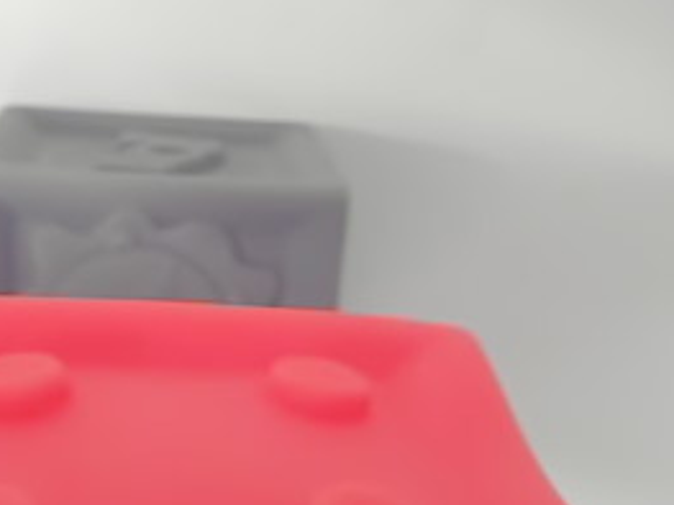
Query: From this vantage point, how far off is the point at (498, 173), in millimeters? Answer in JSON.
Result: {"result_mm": 237}
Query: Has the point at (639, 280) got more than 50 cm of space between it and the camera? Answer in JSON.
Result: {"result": false}
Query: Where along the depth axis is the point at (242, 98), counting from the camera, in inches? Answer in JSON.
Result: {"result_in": 9.0}
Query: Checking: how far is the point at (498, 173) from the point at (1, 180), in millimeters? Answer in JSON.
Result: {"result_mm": 96}
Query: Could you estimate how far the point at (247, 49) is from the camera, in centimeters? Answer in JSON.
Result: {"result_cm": 22.7}
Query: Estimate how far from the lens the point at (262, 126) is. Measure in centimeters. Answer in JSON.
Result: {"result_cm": 22.8}
